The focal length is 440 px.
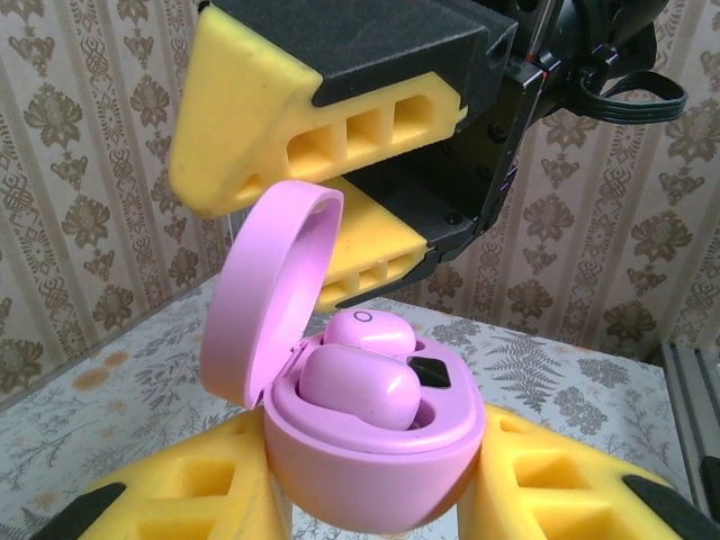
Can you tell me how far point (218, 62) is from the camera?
84 mm

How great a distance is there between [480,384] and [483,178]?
460 mm

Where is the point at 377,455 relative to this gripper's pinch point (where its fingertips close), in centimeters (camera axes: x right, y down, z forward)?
(0.0, -0.9, -3.3)

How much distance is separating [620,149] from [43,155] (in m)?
0.707

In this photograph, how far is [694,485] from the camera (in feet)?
1.396

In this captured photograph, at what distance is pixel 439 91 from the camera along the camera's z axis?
0.299 feet

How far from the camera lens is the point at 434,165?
0.150 m

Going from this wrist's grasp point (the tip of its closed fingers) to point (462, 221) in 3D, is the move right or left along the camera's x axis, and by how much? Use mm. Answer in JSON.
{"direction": "right", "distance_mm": 32}

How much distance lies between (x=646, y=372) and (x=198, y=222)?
0.728 metres

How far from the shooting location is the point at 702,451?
1.515 feet

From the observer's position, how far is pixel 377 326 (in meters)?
0.089

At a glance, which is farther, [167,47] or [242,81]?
[167,47]

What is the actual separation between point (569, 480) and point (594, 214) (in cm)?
60.5

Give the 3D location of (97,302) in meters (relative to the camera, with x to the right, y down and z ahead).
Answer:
(-0.382, 0.045, 0.623)

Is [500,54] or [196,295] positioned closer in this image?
[500,54]

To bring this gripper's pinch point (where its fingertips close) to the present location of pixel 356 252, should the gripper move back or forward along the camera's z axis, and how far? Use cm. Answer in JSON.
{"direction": "forward", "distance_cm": 4.4}

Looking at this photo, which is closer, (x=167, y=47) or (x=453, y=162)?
(x=453, y=162)

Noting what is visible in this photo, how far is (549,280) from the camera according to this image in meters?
0.661

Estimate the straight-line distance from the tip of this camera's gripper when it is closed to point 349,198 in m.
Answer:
0.082

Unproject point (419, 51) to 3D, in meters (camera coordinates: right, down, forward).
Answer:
(0.010, -0.041, 0.081)

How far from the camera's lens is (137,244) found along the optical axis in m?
0.665

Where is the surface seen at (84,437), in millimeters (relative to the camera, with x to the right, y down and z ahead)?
(-300, 179, 467)

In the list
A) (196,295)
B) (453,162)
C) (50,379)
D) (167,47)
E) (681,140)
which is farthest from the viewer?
(196,295)

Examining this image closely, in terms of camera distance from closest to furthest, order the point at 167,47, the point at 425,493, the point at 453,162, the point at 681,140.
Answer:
the point at 425,493
the point at 453,162
the point at 681,140
the point at 167,47

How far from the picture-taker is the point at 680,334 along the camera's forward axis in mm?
614

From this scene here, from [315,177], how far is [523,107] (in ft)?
0.196

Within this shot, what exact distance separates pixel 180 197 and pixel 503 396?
51.3 cm
